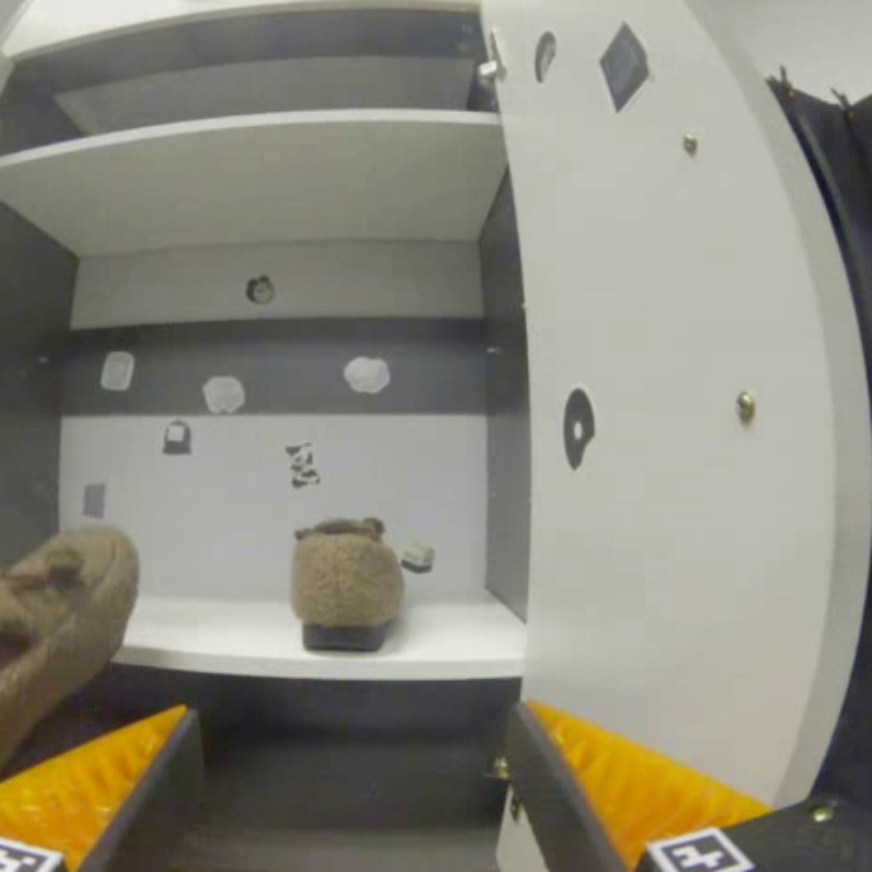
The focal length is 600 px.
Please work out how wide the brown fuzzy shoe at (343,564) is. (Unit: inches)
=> Close to 3.0 in.
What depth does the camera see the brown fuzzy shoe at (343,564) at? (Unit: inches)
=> It's roughly 15.2 in from the lens.
